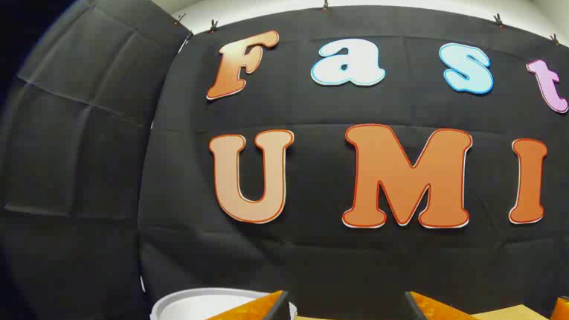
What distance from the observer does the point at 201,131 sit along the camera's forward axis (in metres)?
0.859

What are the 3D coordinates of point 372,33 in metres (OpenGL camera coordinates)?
(0.299, 0.579, -0.768)

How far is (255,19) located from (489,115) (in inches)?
43.46

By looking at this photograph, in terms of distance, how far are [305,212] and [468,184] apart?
0.499 metres

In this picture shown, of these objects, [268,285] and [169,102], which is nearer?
[268,285]

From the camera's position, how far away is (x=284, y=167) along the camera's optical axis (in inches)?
27.97

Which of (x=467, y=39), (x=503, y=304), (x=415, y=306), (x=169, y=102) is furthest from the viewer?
(x=169, y=102)

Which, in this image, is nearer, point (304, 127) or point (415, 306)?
point (415, 306)

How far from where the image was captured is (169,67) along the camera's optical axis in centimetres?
106.3

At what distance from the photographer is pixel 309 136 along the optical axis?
27.91 inches

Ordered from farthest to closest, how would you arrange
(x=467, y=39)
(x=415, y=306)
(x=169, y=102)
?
(x=169, y=102) > (x=467, y=39) > (x=415, y=306)

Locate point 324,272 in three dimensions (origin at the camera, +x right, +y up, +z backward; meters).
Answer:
(0.103, -0.370, -0.618)

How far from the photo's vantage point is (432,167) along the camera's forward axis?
57.3cm

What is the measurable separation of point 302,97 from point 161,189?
0.650 meters

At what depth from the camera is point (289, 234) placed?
667 mm

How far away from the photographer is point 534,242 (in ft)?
1.308

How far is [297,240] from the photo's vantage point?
65.8 centimetres

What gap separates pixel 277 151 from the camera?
2.392ft

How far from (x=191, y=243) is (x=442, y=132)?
936 mm

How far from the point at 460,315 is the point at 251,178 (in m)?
0.698

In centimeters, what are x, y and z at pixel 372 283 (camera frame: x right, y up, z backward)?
(23.9, -40.7, -57.0)

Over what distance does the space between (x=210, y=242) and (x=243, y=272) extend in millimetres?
159

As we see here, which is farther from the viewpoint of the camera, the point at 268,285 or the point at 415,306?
the point at 268,285
